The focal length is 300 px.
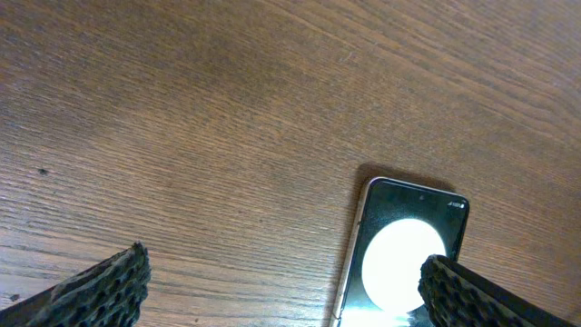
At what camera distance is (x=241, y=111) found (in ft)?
0.51

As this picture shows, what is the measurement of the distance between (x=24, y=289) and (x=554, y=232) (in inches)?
12.84

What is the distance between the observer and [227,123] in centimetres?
15.4

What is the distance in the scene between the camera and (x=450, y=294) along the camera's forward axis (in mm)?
82

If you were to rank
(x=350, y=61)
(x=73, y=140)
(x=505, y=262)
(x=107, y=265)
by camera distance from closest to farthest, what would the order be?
(x=107, y=265), (x=73, y=140), (x=350, y=61), (x=505, y=262)

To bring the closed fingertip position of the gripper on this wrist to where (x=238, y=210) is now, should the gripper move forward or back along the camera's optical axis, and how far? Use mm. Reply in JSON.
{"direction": "forward", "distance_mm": 60}

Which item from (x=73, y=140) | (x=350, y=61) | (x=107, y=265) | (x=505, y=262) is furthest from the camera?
(x=505, y=262)

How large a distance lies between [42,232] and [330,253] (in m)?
0.14

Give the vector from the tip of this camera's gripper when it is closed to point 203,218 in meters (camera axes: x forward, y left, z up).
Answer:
(0.057, 0.044, 0.006)

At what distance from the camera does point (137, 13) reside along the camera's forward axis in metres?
0.14

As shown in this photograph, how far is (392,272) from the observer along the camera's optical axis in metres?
0.18

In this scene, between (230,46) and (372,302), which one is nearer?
(230,46)

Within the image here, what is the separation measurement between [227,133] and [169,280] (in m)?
0.08

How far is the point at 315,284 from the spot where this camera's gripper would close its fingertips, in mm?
82

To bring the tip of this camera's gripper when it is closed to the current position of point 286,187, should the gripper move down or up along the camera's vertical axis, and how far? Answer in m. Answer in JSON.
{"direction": "up", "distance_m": 0.021}

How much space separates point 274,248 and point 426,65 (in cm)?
14.4

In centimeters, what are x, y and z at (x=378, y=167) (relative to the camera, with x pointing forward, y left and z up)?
(17.4, -5.2, -0.2)

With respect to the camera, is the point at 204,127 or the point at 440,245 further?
the point at 440,245

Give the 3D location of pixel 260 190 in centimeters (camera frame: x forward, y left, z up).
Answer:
(15.8, 1.6, -1.4)

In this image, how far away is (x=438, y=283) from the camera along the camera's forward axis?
8.9 cm

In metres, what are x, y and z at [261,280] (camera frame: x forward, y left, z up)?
(0.160, 0.016, -0.063)

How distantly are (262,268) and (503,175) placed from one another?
173 millimetres

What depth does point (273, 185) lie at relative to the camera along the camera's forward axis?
16.0 cm

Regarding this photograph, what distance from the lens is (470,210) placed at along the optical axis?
7.55 inches

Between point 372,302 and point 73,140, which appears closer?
point 73,140

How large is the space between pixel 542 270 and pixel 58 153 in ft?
1.02

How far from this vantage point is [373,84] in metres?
0.17
